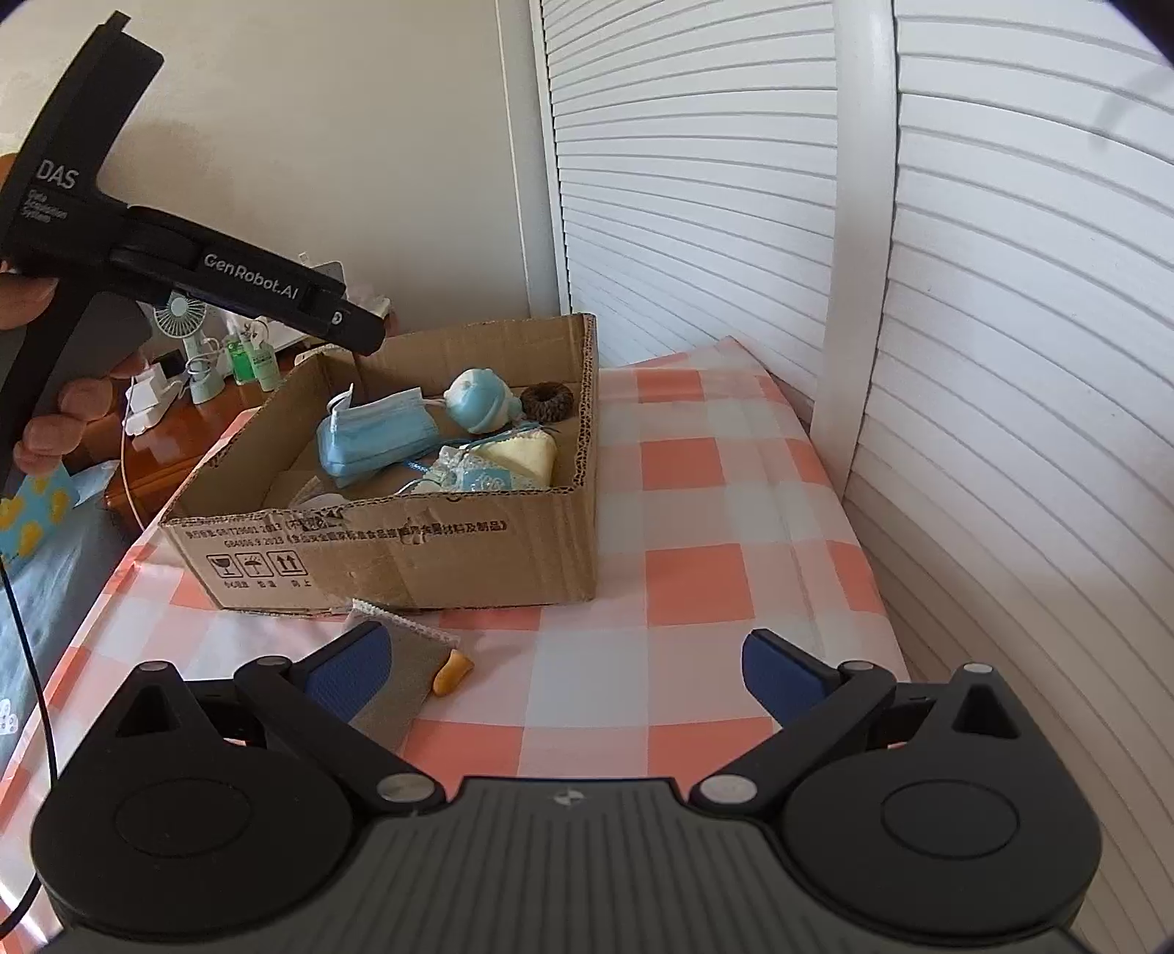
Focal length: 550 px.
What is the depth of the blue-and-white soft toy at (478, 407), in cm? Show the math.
Physical size ≈ 4.2 cm
Opposite edges: (461, 425), (504, 382)
Size in the image = √((504 − 461)² + (425 − 382)²) = 61 px
Depth = focal length × physical size / size in the image = 550 × 4.2 / 61 = 37.9 cm
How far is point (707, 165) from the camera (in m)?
0.46
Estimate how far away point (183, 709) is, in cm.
6.8
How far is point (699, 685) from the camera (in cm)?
23.4
